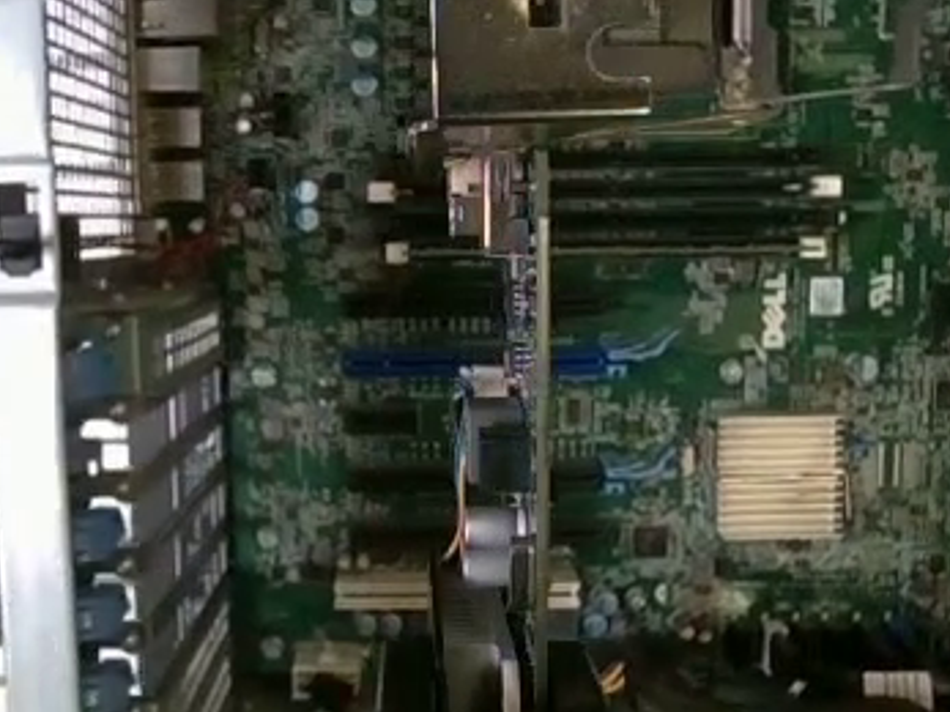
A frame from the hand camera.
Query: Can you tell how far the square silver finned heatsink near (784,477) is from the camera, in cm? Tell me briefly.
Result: The z-distance from the camera to the square silver finned heatsink near (784,477) is 37.4 cm.
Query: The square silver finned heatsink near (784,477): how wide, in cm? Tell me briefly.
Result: To fit around the square silver finned heatsink near (784,477), the fingers should spread 4.6 cm.
